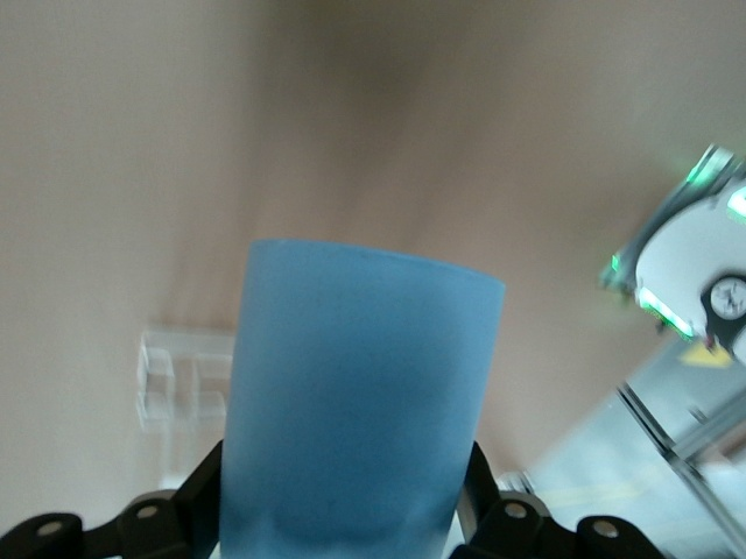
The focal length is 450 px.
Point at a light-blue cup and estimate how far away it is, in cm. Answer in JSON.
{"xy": [364, 352], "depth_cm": 10.3}
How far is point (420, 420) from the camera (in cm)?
10.8
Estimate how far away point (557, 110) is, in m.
0.395
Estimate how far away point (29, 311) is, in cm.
39.8
